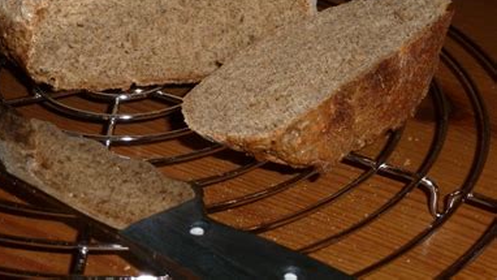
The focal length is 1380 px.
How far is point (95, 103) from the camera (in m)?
0.730
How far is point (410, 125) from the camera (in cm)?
69.9
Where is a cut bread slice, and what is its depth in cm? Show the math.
Position in the image: (325, 81)
Edges: (198, 133), (448, 26)
Span in the image = √((448 − 198)² + (133 − 26)²) = 272 px
True span ≈ 13.2 cm
Distance = focal length × true span ÷ span in the image = 1380 × 13.2 ÷ 272 = 67.0 cm
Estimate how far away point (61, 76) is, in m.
0.723
